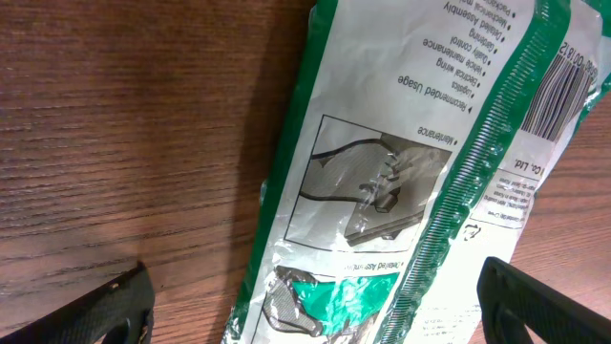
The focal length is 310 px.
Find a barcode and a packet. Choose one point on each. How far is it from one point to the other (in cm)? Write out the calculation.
Barcode: at (558, 99), depth ≈ 11.3 cm
Packet: at (451, 89), depth ≈ 9.4 cm
Offset across the image ≈ 4.9 cm
Depth offset = 11.3 - 9.4 = 1.9 cm
Total distance = √(offset across the image² + depth offset²) = √(4.9² + 1.9²) = 5.3 cm
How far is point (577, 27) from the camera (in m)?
0.11
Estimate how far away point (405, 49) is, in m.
0.09
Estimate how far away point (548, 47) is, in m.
0.10
